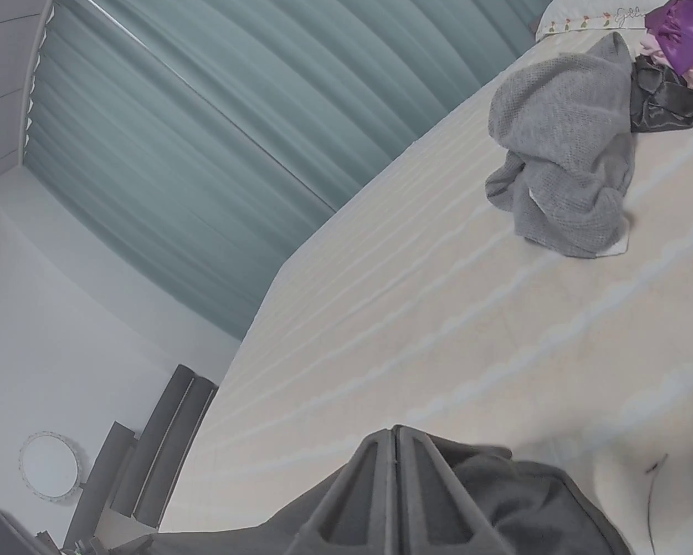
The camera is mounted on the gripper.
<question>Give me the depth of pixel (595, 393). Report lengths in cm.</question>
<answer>approximately 12.8 cm</answer>
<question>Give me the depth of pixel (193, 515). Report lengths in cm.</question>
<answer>approximately 48.1 cm</answer>
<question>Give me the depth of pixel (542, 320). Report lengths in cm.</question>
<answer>approximately 19.1 cm</answer>
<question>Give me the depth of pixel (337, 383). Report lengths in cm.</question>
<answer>approximately 37.3 cm</answer>
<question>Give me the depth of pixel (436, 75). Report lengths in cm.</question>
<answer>approximately 109.1 cm</answer>
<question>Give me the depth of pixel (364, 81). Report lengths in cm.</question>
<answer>approximately 117.1 cm</answer>
